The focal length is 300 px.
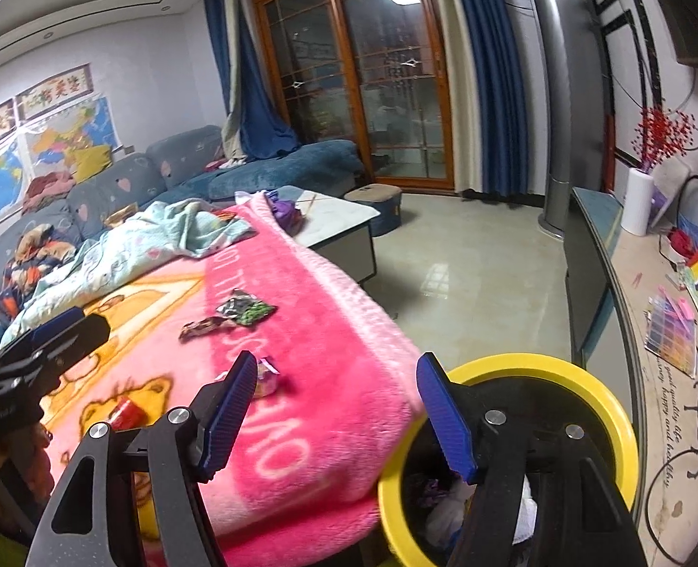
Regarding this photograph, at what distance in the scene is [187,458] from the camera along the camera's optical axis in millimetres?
60

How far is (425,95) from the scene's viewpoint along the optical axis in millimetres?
1952

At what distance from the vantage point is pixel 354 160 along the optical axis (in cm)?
229.8

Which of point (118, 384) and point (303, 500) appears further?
point (118, 384)

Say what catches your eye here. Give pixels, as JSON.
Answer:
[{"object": "yellow-rimmed bin", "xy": [594, 401]}]

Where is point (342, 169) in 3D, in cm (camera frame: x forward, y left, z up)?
(217.5, 4.5, 88.6)

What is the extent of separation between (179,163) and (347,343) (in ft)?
9.720

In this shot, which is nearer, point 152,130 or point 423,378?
point 423,378

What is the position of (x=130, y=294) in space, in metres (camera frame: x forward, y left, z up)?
(0.476, 0.438, -0.022)

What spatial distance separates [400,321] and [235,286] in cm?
80.3

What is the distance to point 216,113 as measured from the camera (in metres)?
2.704

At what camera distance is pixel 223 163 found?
2394 millimetres

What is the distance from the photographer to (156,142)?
2282 millimetres

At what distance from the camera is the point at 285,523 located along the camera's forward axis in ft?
0.597

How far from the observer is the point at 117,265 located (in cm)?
51.2

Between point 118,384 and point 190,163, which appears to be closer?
point 118,384

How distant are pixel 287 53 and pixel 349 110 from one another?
35.66 inches

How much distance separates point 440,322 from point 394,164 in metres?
1.844
